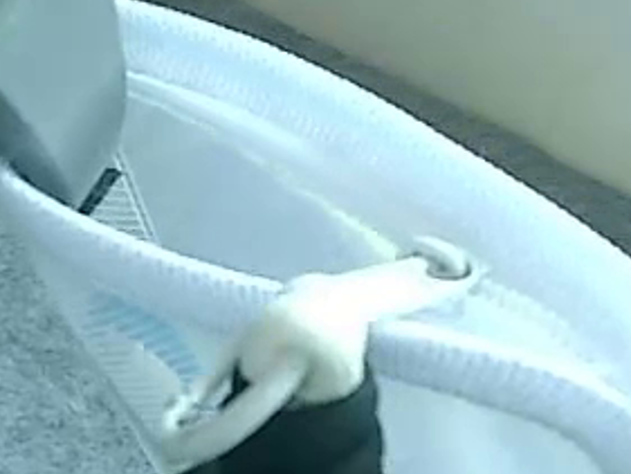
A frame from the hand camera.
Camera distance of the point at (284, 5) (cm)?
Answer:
Approximately 69 centimeters
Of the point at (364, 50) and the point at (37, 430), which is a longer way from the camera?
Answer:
The point at (364, 50)
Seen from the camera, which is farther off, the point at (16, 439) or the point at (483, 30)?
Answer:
The point at (483, 30)
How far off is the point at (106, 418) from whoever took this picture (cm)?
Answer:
Approximately 37 centimeters
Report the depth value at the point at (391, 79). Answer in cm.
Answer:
Approximately 62 centimeters
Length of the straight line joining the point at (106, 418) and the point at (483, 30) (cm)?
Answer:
Approximately 32 centimeters
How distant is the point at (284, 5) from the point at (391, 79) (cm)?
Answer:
Approximately 11 centimeters
